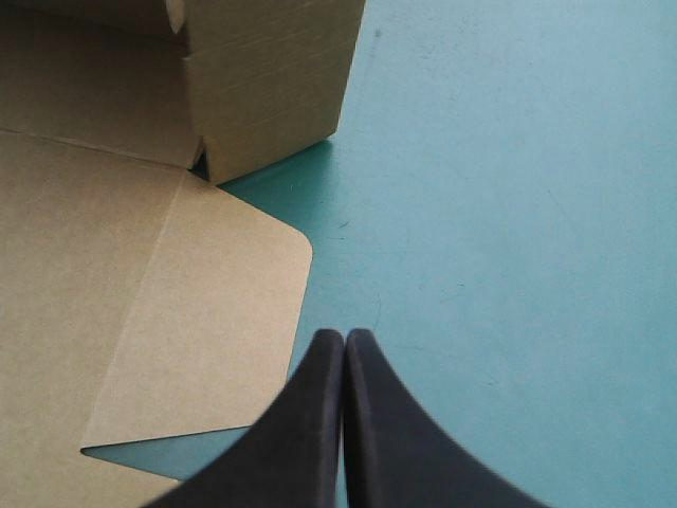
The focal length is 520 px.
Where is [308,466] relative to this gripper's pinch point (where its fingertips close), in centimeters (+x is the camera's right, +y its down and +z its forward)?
(-0.5, -0.2, -5.5)

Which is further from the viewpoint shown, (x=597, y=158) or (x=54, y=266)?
(x=597, y=158)

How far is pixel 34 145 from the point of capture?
1.166 feet

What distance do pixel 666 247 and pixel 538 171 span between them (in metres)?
0.104

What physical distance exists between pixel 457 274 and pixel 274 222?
12.8 centimetres

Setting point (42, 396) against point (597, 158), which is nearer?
point (42, 396)

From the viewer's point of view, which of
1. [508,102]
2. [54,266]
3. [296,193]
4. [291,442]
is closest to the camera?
[291,442]

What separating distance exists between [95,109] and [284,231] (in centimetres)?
16.3

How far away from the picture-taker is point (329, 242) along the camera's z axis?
13.80 inches

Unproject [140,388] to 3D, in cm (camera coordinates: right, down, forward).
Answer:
(-11.1, 9.0, 29.6)

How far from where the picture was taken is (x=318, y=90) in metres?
0.327

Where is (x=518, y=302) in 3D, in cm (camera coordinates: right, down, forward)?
(12.1, 4.8, 34.9)

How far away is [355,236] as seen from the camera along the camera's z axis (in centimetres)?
35.5

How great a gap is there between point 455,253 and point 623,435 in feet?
0.484

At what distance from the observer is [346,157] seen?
383 mm

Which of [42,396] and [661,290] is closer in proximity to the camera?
[42,396]

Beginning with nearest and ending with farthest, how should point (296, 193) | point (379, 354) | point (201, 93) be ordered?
point (379, 354)
point (201, 93)
point (296, 193)

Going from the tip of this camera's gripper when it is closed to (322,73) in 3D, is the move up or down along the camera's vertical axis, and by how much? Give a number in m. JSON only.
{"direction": "up", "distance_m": 0.126}

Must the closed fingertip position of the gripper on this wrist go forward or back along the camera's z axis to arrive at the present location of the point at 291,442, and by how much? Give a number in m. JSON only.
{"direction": "back", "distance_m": 0.048}

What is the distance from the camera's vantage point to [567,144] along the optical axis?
1.357 feet

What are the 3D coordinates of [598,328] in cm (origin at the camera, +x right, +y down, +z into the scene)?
(17.2, 6.5, 34.8)

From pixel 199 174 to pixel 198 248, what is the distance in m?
0.056

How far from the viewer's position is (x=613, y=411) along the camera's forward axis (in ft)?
1.064

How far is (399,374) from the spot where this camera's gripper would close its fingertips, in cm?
20.6

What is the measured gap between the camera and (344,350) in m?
0.106

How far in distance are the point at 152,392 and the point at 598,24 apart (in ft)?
1.563

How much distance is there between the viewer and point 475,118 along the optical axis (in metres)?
0.415
